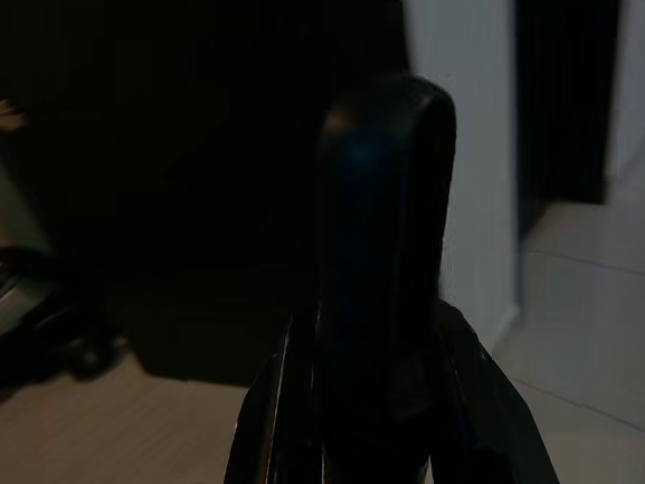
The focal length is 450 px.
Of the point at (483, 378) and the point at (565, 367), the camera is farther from the point at (565, 367).
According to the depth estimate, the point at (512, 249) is 38 in from the camera.
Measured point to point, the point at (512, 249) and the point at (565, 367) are 10 in apart.
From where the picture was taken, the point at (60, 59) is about 32 in away.
